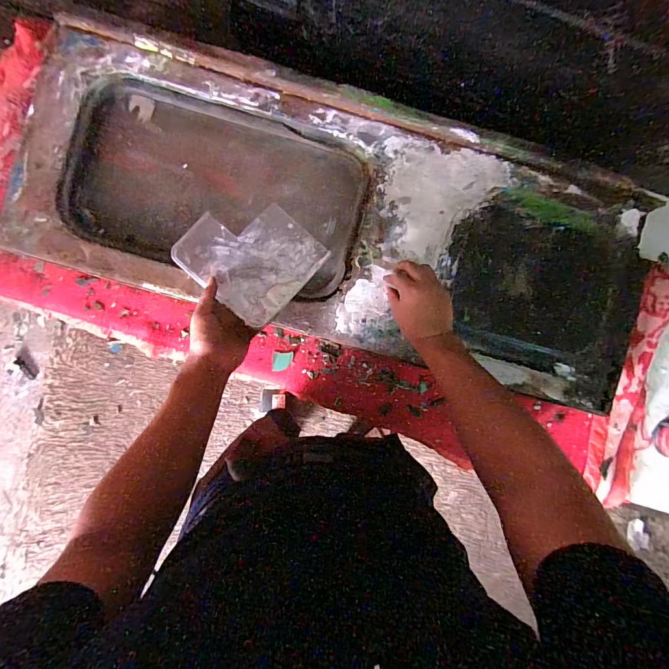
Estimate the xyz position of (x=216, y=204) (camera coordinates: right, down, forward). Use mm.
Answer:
(-189, -209, 607)

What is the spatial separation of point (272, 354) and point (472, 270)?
14.05 inches

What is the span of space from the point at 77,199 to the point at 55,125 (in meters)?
0.111

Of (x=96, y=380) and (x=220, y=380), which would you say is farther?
(x=96, y=380)

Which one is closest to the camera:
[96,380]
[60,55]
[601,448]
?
[60,55]

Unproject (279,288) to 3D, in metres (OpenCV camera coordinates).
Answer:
(-0.077, -0.064, 0.528)

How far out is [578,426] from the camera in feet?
2.239

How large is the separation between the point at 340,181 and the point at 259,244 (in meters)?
0.178

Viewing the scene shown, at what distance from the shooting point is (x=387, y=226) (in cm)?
60.6

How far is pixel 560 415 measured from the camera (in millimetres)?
684

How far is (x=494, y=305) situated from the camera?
2.056 feet

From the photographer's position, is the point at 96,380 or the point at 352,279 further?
the point at 96,380

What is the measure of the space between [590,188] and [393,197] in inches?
12.49

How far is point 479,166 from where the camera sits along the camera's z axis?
61.6 cm

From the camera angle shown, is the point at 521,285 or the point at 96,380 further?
the point at 96,380

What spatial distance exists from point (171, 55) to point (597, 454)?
0.947 m

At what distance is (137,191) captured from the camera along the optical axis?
587mm

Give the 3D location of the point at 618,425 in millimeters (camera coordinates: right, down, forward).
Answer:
(491, 158, 680)

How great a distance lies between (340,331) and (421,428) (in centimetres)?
23.8

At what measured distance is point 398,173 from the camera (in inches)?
23.70

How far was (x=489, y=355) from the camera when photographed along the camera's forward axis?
0.619 m

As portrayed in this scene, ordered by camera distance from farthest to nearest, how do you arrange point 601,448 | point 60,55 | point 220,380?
point 601,448 > point 60,55 > point 220,380

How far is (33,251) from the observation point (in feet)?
1.845
